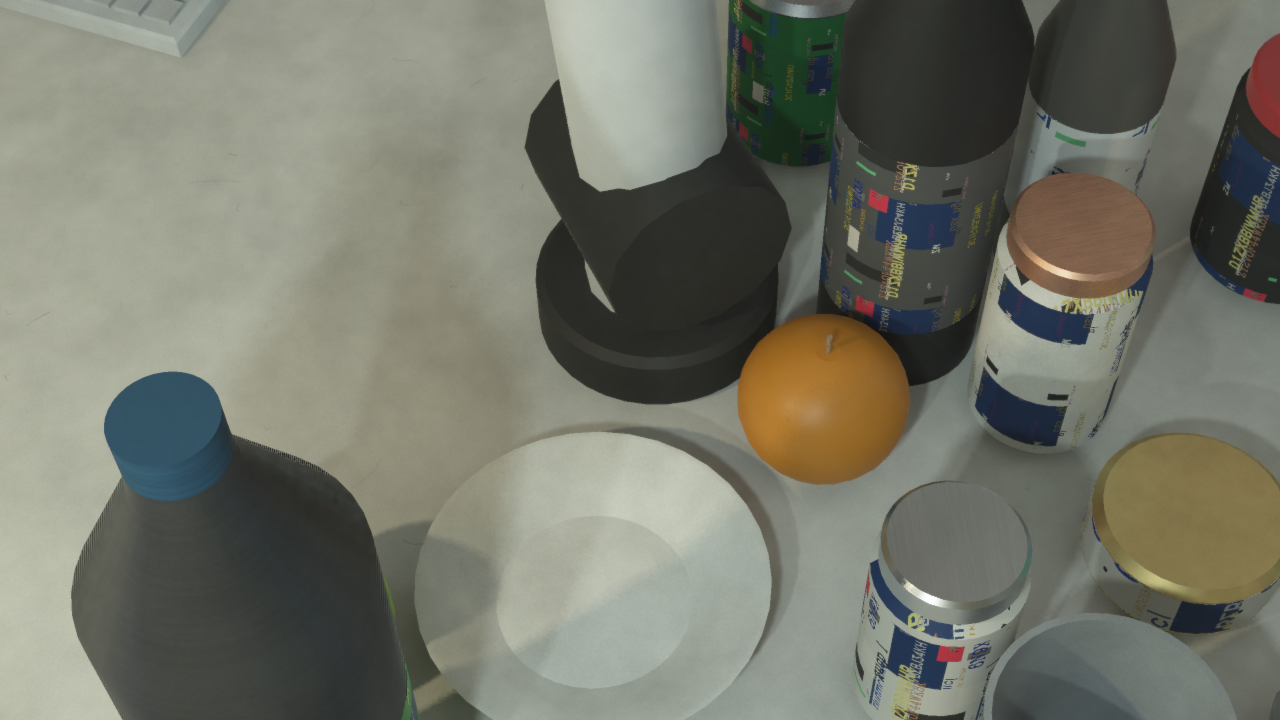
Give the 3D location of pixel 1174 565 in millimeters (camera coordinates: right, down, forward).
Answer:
(221, 85, 753)

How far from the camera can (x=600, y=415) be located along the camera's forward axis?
0.846 metres

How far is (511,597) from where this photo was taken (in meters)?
0.785

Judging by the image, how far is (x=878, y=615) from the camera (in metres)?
0.688

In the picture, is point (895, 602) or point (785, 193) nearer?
point (895, 602)

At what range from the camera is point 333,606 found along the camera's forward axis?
1.680 feet

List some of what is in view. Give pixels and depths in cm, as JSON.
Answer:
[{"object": "plate", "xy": [593, 582], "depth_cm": 78.8}]

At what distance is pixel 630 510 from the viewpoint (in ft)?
2.650

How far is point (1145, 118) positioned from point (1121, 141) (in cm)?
1.4

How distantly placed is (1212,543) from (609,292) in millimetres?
273

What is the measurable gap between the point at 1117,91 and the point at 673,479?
253 mm

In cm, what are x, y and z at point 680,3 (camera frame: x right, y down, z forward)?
(1.5, -13.4, 68.3)

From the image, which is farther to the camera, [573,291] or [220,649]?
[573,291]

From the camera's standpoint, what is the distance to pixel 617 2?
26.51 inches

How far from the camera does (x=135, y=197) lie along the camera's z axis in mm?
934

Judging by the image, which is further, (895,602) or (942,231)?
(942,231)

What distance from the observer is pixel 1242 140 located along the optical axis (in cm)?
82.0

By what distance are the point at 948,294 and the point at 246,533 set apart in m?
0.404
